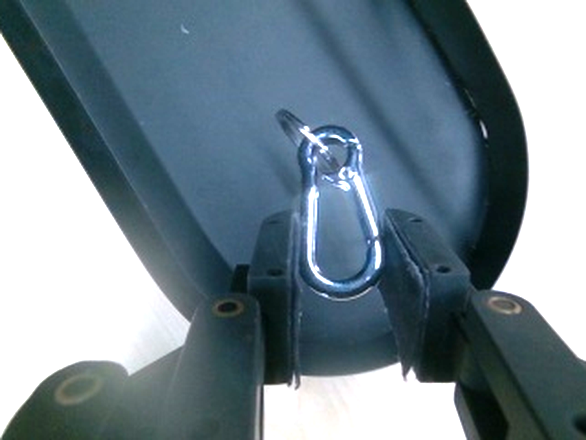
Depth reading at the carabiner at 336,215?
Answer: 18.4 cm
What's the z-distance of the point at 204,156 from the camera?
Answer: 17.8 cm
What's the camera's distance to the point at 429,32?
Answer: 17.3 cm
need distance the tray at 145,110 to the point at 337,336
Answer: 13.3 cm
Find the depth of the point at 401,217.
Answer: 9.8 cm
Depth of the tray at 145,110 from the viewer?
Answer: 17.8 cm
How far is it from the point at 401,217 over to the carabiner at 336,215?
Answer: 8.6 cm
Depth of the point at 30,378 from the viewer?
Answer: 18.3 cm
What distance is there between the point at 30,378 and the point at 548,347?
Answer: 20.8 cm
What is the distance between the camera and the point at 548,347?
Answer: 5.9 cm
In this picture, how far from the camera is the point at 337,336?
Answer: 18.1 cm
